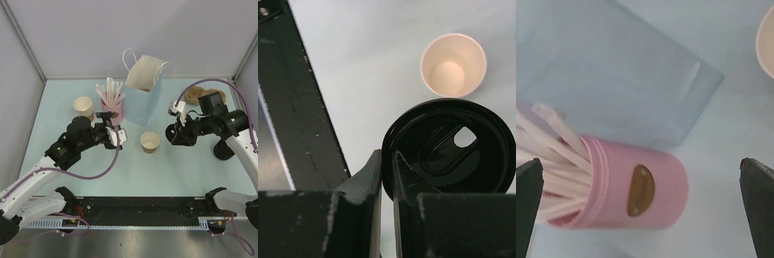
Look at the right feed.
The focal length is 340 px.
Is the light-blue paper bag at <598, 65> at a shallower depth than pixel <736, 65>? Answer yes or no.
Yes
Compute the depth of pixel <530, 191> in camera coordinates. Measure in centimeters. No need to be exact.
13 cm
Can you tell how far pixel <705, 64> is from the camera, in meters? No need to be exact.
0.40 m
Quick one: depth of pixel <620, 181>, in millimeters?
353 mm
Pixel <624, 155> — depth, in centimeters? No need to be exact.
37 cm
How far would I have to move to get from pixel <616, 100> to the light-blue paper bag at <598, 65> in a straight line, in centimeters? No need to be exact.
5 cm
